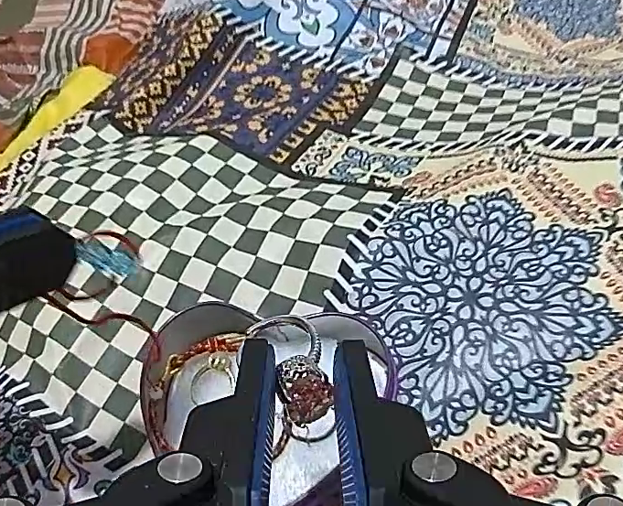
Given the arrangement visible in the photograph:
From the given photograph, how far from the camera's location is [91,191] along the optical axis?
1.019ft

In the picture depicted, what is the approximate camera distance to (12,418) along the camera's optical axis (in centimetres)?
23.3

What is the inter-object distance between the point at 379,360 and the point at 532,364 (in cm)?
6.7

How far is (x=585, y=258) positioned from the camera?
0.24 metres

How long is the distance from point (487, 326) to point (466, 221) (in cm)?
5.8

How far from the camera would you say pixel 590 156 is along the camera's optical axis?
0.932 feet

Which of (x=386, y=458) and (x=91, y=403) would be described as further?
(x=91, y=403)

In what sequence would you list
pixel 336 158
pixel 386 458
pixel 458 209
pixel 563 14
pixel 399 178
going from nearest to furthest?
pixel 386 458 < pixel 458 209 < pixel 399 178 < pixel 336 158 < pixel 563 14

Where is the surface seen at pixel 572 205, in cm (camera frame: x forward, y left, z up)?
(26.4, -13.2, 2.3)

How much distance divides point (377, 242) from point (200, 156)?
0.13 metres

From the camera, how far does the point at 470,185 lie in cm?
28.2

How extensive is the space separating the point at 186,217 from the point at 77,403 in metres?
0.12

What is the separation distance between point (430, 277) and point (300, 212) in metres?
0.08

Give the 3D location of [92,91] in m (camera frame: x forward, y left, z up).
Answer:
(0.481, 0.202, 0.148)

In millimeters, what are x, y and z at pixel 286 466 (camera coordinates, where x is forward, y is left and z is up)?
(194, 8, -77)

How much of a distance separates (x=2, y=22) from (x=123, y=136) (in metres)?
0.75

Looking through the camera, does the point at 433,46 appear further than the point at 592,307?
Yes

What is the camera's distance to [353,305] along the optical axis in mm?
254

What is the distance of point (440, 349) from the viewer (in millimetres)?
231

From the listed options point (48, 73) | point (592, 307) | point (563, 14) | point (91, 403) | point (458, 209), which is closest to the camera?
point (592, 307)

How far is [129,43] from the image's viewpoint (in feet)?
2.60

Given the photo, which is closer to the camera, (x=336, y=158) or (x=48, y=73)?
(x=336, y=158)

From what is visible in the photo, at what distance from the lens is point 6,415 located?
235 mm
